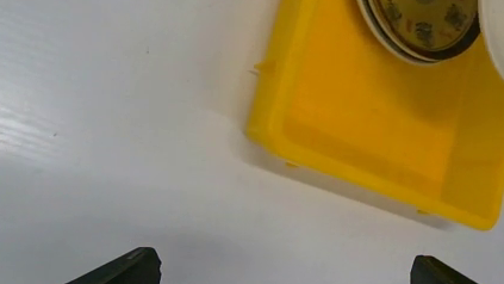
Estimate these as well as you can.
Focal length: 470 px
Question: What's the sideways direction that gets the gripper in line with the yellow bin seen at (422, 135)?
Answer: Right.

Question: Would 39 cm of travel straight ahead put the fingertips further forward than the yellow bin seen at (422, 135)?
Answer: Yes.

